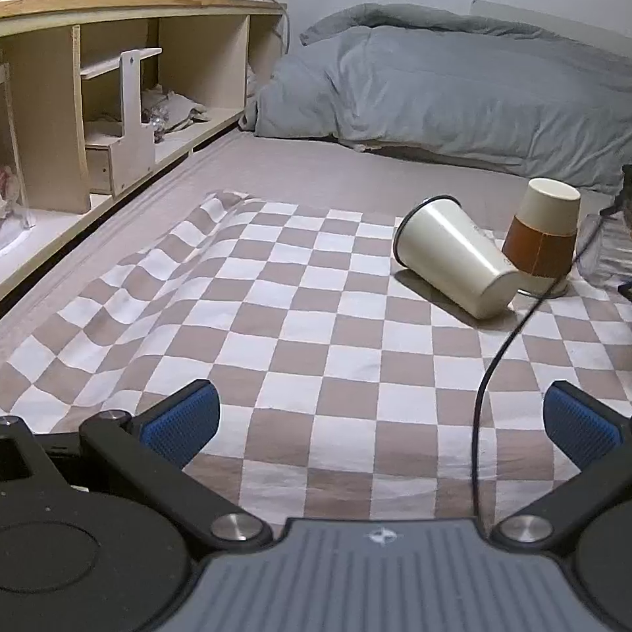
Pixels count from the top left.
### If the camera turned toward the tan cup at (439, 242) and badly overshot, from which edge of the view would the tan cup leave, left or right?
left

### If someone accidentally deleted half the image and the tan cup vanished, which half went, right or left?
right

